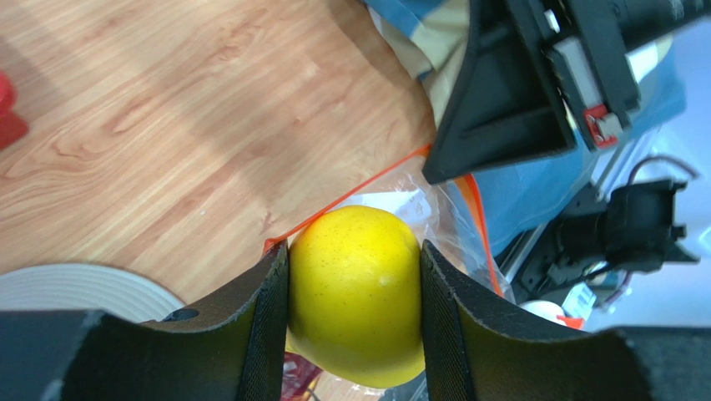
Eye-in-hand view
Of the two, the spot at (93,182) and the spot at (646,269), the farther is the spot at (646,269).
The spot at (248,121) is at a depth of 36.4 centimeters.
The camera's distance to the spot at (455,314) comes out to 9.1 centimeters.
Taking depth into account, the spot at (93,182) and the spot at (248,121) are 14.5 centimeters apart.
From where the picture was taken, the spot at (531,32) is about 13.6 centimeters away.
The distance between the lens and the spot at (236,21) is 38.1 centimeters.
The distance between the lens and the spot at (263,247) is 34.6 centimeters.
